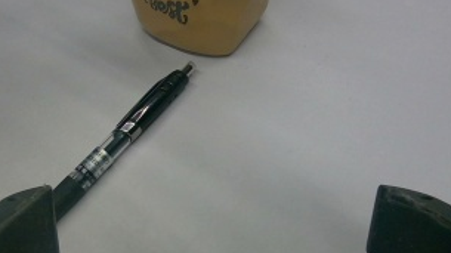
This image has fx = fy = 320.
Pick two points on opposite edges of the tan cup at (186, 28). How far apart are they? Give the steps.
True size ≈ 6.8 cm
Endpoints: (144, 28), (252, 28)
Apparent size = 252 − 144 = 108 px
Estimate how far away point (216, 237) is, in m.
0.14
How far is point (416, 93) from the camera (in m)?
0.17
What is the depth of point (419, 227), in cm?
7.5
